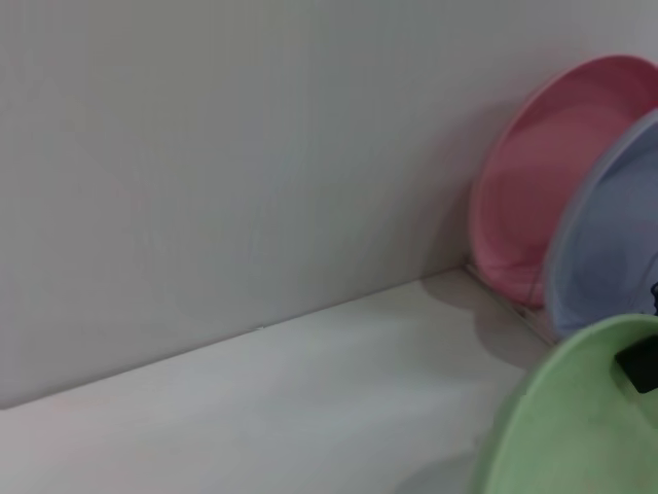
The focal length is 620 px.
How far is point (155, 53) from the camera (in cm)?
31.9
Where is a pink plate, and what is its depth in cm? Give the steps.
Location: (579, 113)
Edge pixels: (486, 280), (616, 56)
Span in the image = sqrt((616 - 486)**2 + (280 - 56)**2) = 259 px
Actual span ~ 17.2 cm
Distance from the camera = focal length * actual span / span in the image = 620 * 17.2 / 259 = 41.2 cm
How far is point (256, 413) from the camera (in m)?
0.410
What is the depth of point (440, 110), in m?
0.434
